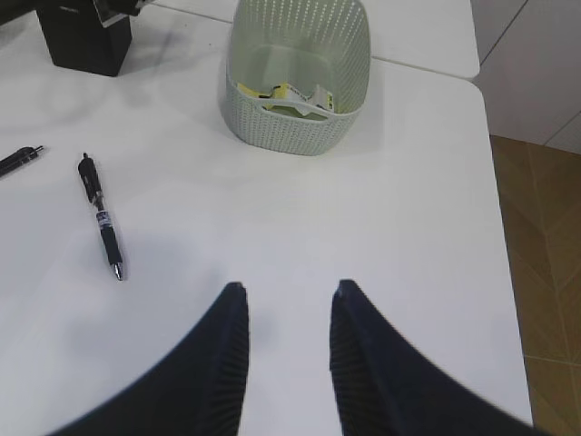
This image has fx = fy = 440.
[request] Looking at the image, is the pen at [87, 170] situated on the gripper's left or right?
[reply] left
[request] how far forward must the claw go to be level with the pen at [87, 170]
[reply] about 33.3 centimetres
